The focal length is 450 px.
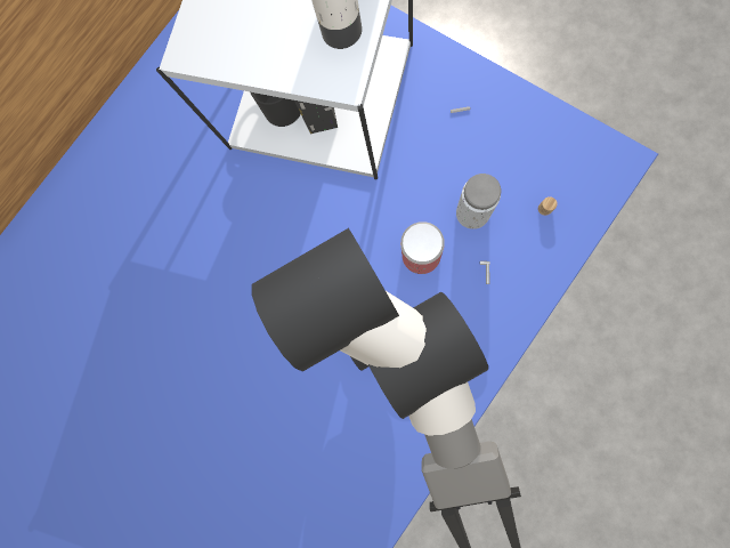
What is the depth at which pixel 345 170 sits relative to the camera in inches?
35.64

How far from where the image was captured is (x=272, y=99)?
93.1cm

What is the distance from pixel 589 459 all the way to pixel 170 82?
4.984 feet

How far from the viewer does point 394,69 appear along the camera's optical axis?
0.917 m

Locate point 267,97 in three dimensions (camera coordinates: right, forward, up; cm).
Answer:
(-20.2, 92.9, 36.5)

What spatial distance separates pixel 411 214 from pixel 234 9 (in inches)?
17.78

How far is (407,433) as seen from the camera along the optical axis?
0.815m

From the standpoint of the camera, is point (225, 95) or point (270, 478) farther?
point (225, 95)

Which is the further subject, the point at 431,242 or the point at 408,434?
the point at 408,434

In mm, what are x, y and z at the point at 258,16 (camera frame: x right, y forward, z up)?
(-161, 676, 388)

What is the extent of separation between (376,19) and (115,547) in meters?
1.020

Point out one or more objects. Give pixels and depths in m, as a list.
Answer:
- can [422, 247]: 0.756 m
- jar [478, 201]: 0.736 m

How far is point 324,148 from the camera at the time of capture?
90.5 cm

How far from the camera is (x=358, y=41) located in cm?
65.2

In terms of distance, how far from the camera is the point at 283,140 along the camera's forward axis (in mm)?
917

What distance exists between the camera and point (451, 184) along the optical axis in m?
0.882

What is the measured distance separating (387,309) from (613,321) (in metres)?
1.372

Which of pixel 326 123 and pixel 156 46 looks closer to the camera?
pixel 326 123
